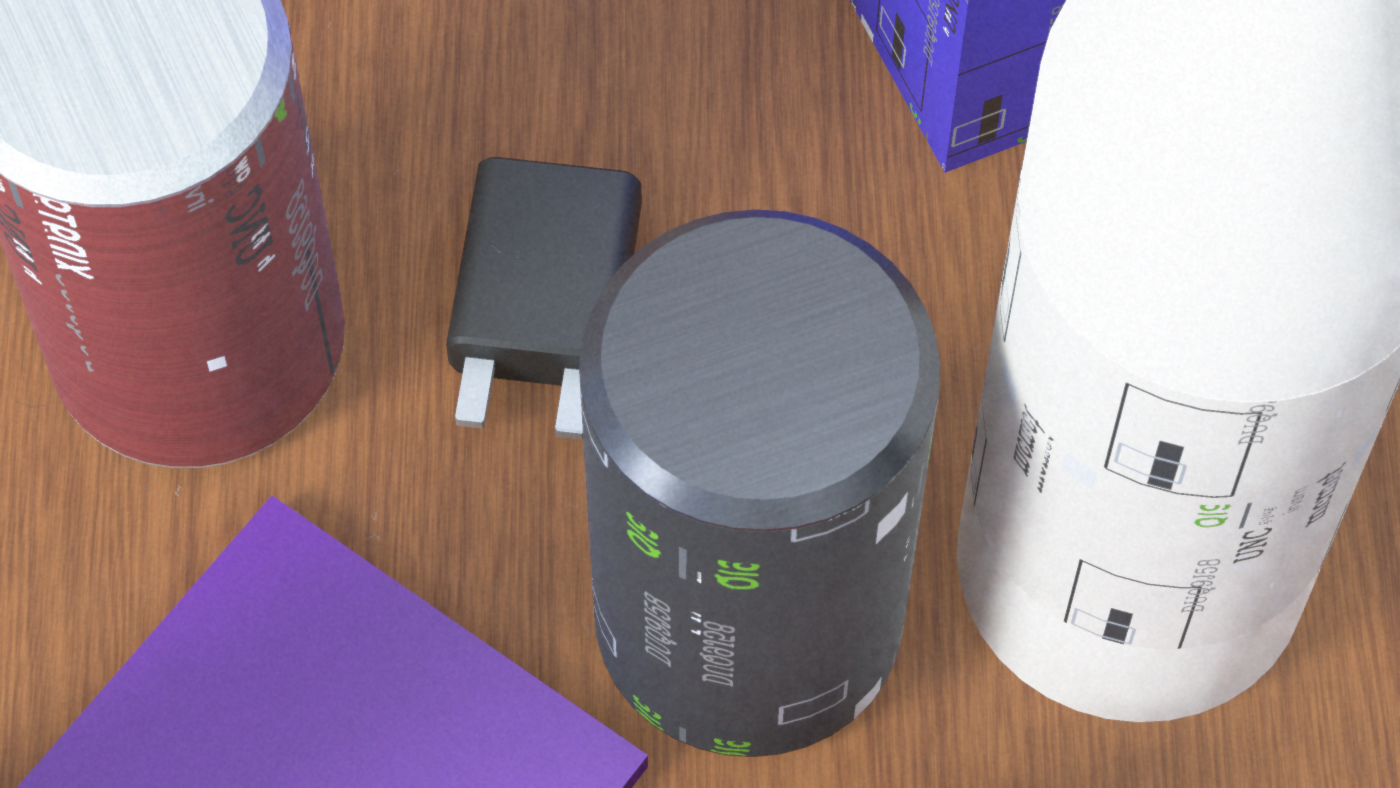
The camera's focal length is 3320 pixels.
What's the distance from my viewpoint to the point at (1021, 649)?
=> 694 mm
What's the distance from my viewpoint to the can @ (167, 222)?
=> 631 mm
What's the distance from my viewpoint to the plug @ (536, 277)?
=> 730 mm
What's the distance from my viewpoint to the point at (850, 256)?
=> 613 mm
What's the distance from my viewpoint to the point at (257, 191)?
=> 642 mm
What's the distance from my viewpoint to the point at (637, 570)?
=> 630 mm
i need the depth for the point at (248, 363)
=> 690 mm
